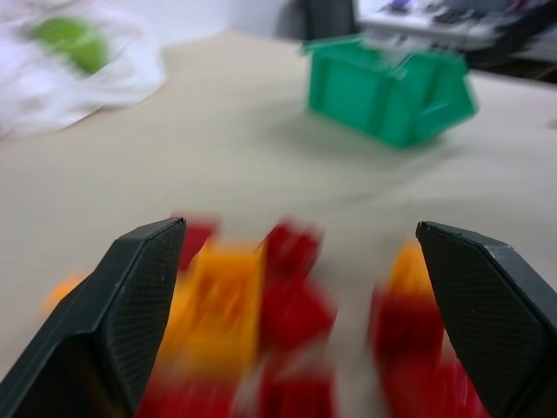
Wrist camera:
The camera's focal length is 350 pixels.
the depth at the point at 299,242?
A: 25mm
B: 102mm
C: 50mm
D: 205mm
D
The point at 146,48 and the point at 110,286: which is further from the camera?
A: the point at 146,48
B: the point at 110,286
A
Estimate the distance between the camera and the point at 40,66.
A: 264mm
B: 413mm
B
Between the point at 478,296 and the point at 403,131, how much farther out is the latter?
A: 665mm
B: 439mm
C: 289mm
C
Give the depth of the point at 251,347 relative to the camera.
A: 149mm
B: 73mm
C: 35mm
A
